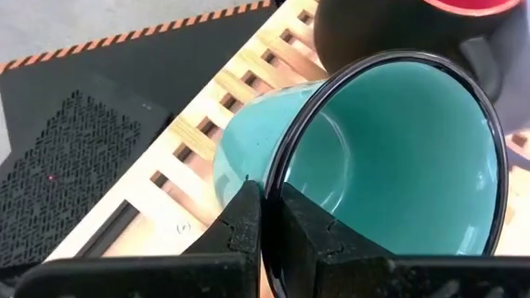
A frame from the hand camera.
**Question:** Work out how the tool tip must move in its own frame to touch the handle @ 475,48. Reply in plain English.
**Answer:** Move 11.0 cm right, 4.9 cm up and 6.3 cm forward.

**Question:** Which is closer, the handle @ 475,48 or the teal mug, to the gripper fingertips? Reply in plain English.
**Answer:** The teal mug is nearer.

